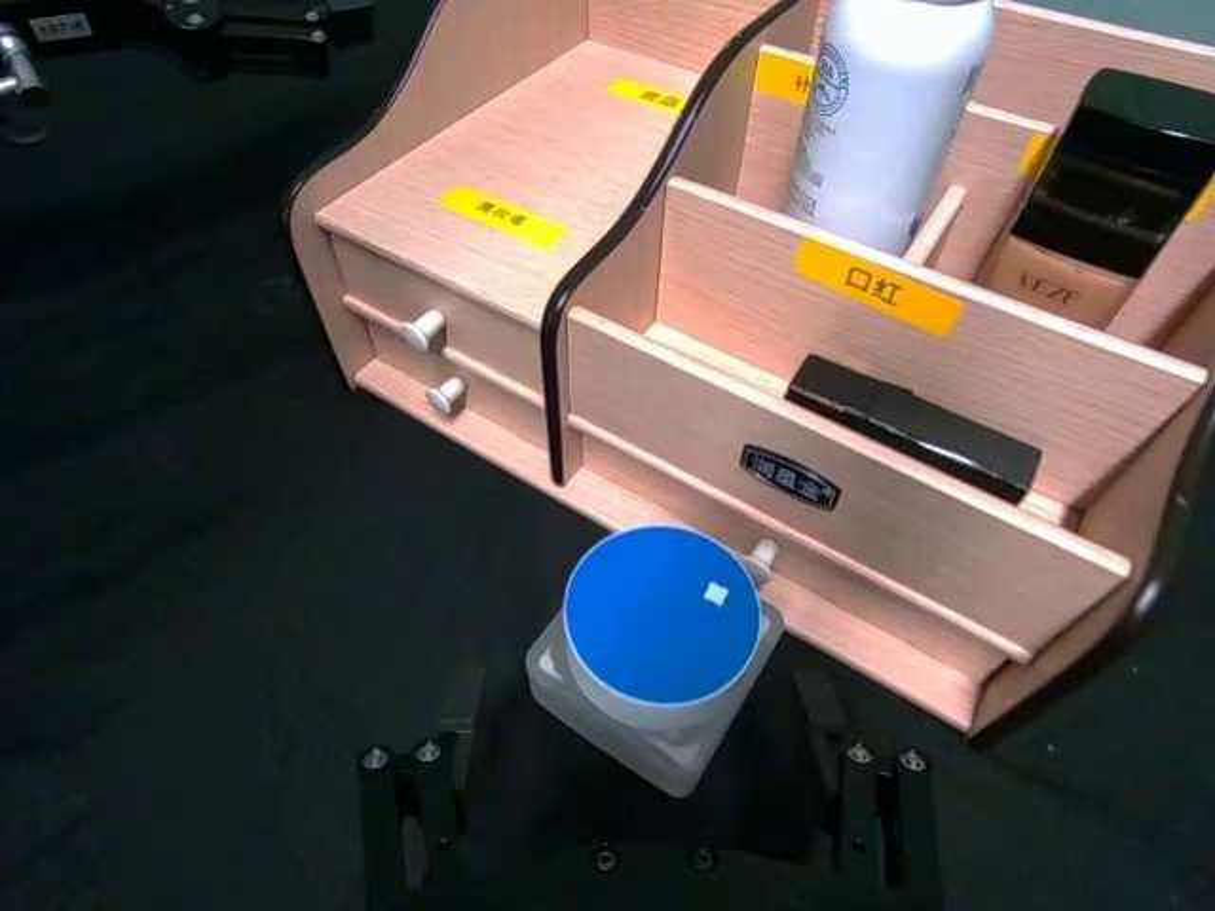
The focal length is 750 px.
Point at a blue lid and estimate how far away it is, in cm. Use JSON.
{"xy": [659, 602], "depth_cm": 20.3}
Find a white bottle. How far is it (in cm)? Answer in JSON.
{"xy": [900, 61], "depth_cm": 18.9}
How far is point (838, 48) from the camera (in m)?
0.198
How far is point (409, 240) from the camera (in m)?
0.255
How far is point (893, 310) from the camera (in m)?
0.222
